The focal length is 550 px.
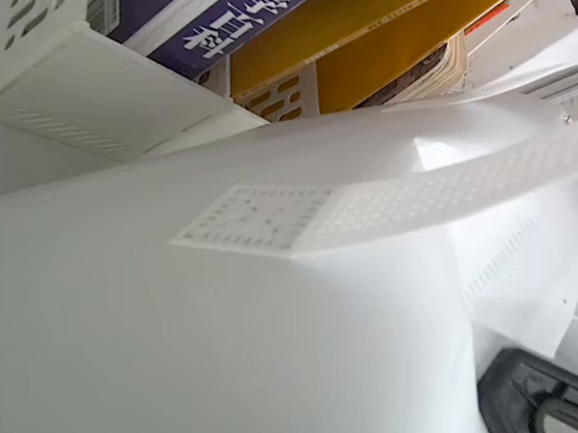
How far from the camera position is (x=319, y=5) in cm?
28.0

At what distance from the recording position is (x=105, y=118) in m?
0.31

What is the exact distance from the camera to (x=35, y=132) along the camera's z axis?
0.33 metres

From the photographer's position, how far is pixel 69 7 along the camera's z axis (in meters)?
0.27

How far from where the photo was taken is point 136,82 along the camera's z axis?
286 mm

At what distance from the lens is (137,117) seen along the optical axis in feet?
1.03

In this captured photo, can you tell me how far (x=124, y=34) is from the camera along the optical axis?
0.30 m

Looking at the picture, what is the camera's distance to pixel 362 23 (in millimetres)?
261

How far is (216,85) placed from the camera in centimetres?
31.8
